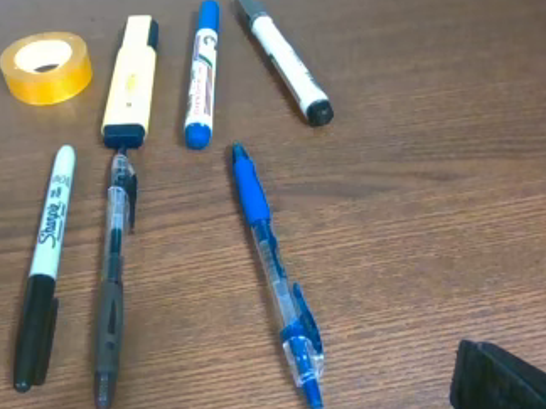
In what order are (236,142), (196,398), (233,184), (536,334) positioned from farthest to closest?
(236,142), (233,184), (536,334), (196,398)

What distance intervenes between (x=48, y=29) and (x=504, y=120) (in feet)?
1.023

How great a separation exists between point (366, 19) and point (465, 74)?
8.3 cm

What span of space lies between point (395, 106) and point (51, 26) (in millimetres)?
251

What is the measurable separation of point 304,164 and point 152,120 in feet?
0.310

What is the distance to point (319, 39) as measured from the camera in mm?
379

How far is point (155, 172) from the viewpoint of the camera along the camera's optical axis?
0.965 feet

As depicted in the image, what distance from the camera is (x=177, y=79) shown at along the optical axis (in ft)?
1.131

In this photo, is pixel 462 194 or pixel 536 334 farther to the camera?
pixel 462 194

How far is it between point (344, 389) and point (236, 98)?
0.183m

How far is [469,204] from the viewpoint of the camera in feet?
0.960

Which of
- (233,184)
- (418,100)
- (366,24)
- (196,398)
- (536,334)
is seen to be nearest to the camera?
(196,398)

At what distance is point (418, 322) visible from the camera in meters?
0.249

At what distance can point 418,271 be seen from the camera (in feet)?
0.870

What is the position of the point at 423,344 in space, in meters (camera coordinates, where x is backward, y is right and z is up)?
(-0.243, 0.061, -0.058)

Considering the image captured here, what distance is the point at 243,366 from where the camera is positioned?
0.231m

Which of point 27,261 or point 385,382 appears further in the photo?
point 27,261

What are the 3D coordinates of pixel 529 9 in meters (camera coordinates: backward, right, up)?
(-0.410, 0.182, 0.141)

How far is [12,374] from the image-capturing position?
8.65 inches

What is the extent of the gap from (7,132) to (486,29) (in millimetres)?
326

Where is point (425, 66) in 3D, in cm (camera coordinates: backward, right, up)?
(-36.4, 9.7, 9.0)

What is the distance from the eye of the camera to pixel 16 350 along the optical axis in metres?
0.226

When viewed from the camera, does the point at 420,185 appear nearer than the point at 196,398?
No
